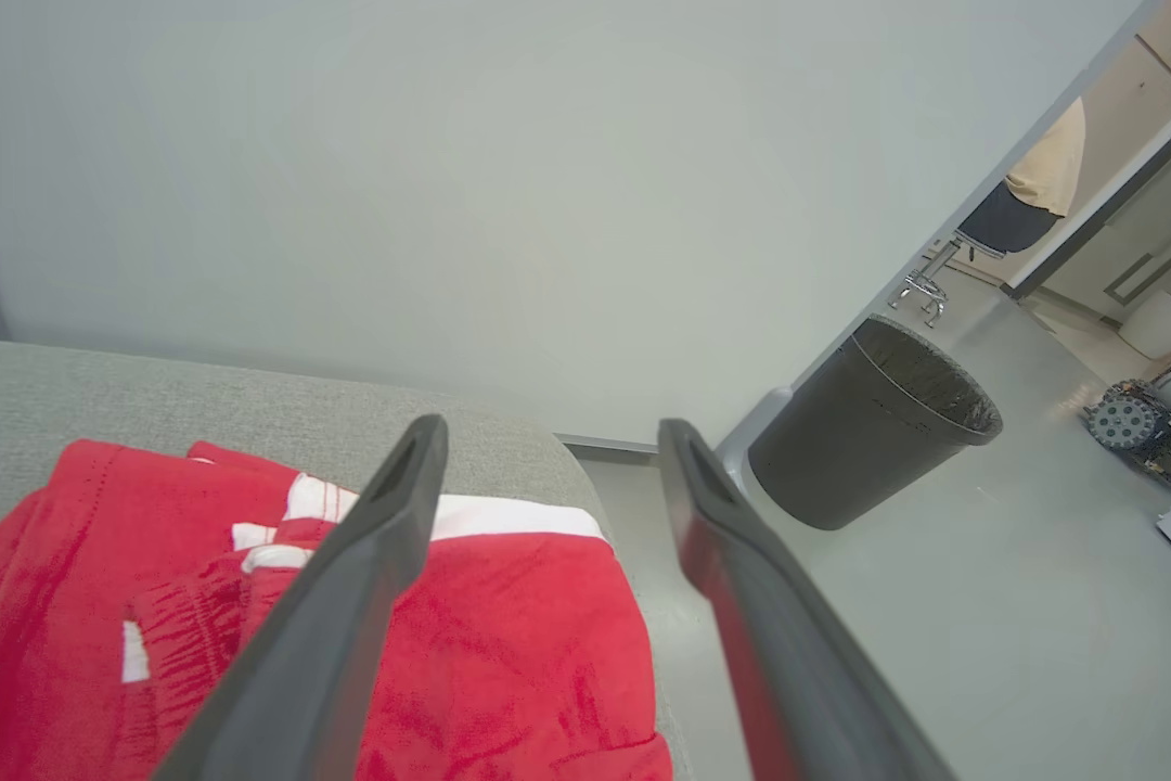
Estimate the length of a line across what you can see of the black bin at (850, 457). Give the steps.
True size ≈ 40.1 cm
Endpoints: (793, 515), (950, 358)
Apparent size = √((950 − 793)² + (515 − 358)²) = 222 px
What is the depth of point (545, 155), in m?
0.505
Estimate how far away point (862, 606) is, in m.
0.905
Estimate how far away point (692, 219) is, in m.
0.590
